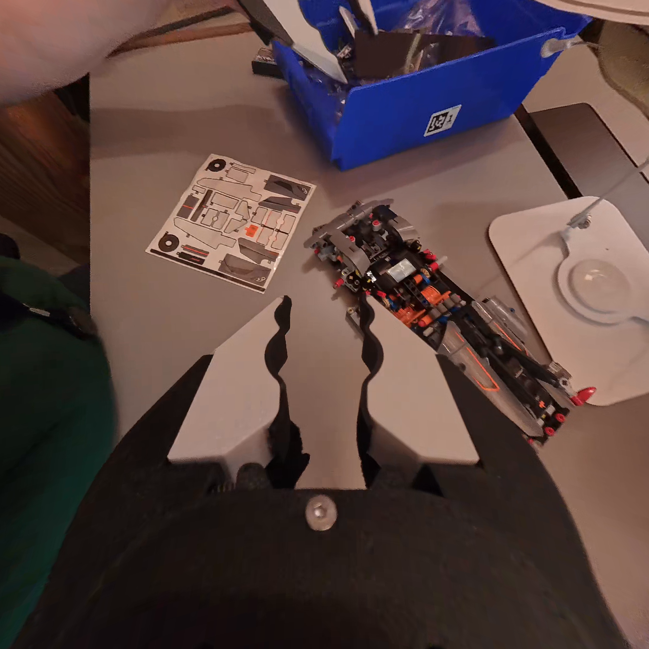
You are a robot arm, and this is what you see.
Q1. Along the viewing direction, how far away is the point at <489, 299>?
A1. 0.252 metres

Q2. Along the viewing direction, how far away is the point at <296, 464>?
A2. 0.249 metres

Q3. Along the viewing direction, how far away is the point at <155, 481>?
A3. 0.057 metres

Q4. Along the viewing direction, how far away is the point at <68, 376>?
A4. 0.237 metres

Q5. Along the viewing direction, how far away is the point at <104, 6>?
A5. 0.272 metres

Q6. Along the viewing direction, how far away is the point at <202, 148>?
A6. 0.363 metres

